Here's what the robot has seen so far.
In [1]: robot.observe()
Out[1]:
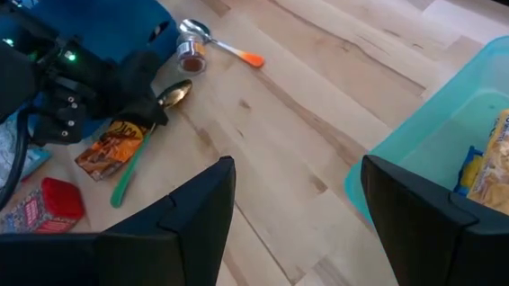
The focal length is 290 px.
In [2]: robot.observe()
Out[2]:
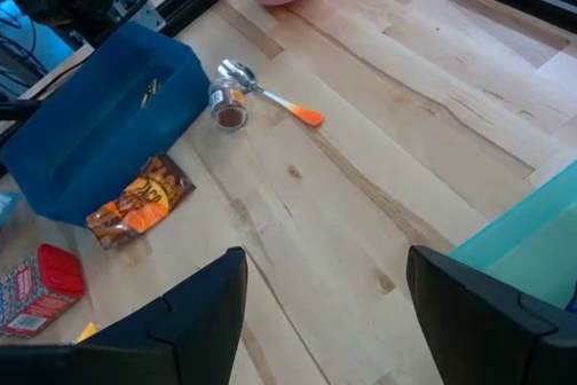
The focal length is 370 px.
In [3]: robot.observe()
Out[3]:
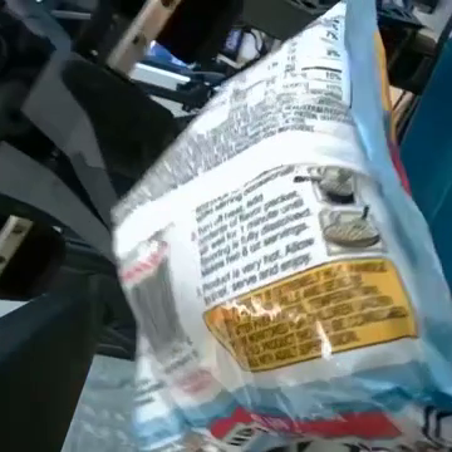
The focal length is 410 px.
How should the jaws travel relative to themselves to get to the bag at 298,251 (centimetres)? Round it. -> 0 to the right, 3 up, 3 back
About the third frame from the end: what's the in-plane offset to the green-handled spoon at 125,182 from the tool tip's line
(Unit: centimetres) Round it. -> 21 to the left, 16 down
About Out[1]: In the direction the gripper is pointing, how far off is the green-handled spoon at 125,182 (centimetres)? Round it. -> 24
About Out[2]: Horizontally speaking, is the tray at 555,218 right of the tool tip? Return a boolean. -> true
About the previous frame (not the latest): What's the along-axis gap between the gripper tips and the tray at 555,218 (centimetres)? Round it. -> 16
